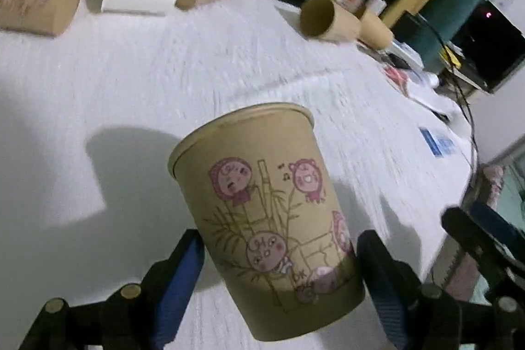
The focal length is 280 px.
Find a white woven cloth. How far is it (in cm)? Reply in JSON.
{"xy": [45, 192], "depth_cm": 13.6}
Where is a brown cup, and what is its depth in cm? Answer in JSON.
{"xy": [253, 177], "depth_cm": 9.5}
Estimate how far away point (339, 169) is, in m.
0.27
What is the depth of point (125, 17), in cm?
25.5
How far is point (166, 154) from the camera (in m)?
0.20
